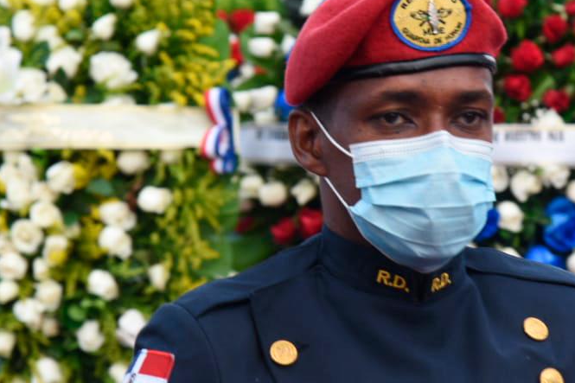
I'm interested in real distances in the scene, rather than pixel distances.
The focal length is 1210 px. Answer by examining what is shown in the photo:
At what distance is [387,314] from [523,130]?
2314 millimetres

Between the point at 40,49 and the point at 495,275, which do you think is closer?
the point at 495,275

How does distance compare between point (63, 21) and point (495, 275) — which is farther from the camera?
point (63, 21)

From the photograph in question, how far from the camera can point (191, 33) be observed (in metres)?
4.36

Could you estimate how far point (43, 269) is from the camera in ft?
13.5

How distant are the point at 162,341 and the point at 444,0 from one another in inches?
32.2

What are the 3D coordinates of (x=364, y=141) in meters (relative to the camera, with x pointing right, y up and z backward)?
(0.14, 0.09, -2.21)

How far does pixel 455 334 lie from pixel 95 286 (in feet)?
6.79

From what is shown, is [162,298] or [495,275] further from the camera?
[162,298]

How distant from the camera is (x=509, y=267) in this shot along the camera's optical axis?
2504mm

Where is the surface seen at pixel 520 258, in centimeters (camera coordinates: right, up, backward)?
(50, -14, -256)

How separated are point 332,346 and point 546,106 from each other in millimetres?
2553

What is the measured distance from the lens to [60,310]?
4203mm

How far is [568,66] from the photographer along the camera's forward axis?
453 cm

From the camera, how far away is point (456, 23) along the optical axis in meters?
2.24

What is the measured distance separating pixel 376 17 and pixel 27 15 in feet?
7.75

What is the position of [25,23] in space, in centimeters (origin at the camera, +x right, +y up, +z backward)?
(-92, 59, -427)

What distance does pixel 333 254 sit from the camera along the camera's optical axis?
236 cm

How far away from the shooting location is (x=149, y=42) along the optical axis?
167 inches

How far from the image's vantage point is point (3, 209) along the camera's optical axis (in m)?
4.22

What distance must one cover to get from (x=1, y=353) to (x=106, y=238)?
52cm
